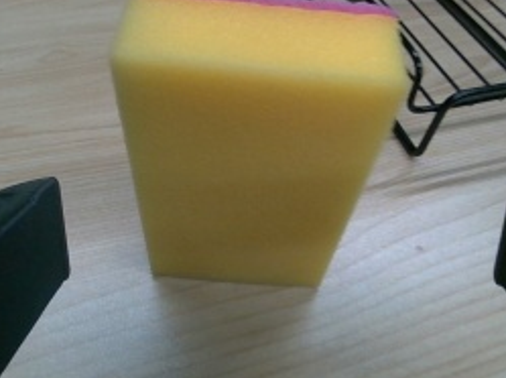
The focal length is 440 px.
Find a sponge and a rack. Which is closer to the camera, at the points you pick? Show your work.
Sponge: pixel (261, 80), depth ≈ 10.3 cm
Rack: pixel (488, 51), depth ≈ 29.7 cm
Depths: 10.3 < 29.7
Answer: sponge
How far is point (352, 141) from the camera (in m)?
0.115
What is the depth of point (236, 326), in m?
0.172
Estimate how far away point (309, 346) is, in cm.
16.9
